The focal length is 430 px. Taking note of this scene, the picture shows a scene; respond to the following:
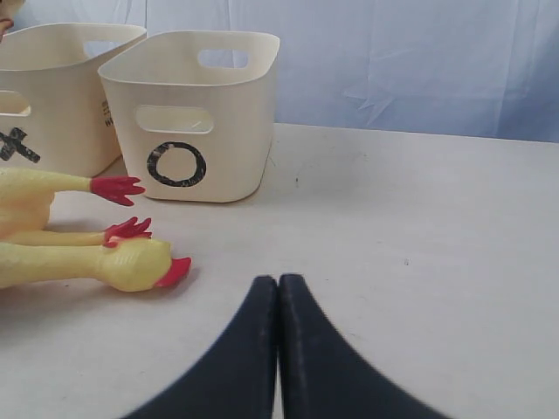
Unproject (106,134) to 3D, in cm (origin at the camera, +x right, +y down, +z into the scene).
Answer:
(-21.5, -7.1, 54.1)

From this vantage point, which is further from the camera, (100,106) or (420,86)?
(420,86)

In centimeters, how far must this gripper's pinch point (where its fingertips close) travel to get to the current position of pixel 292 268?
28.5

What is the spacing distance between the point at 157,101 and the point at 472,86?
21.44 inches

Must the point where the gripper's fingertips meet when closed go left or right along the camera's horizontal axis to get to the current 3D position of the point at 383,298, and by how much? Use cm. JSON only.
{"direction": "right", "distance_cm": 9.0}

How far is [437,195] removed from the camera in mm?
511

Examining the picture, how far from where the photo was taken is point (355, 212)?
480 millimetres

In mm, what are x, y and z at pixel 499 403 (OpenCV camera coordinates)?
(147, 142, 290)

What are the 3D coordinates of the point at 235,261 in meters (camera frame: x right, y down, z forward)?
(-0.041, 0.067, 0.410)

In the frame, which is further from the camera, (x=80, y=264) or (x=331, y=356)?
(x=80, y=264)

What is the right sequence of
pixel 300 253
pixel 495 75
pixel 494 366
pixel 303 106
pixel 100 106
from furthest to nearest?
pixel 303 106
pixel 495 75
pixel 100 106
pixel 300 253
pixel 494 366

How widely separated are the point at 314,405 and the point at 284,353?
0.108ft

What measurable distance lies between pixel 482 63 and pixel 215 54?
42.8 centimetres

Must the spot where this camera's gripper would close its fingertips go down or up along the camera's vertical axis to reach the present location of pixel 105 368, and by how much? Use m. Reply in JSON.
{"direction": "down", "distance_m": 0.096}

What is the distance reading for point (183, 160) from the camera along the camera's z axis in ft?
1.495

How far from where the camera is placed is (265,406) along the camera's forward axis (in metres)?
0.062

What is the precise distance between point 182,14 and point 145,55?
0.258m

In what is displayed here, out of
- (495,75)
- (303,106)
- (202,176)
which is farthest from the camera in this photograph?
(303,106)

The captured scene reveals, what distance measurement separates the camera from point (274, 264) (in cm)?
40.5

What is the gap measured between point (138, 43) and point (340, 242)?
352 mm

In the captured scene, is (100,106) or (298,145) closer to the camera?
(100,106)

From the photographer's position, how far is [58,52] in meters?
0.671

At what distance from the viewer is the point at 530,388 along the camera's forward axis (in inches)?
11.78

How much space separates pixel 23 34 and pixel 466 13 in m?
0.656

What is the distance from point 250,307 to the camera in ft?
0.315

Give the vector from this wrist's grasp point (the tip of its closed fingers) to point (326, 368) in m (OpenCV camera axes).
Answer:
(0.008, -0.002, -0.048)

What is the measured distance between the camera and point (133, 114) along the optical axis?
1.418ft
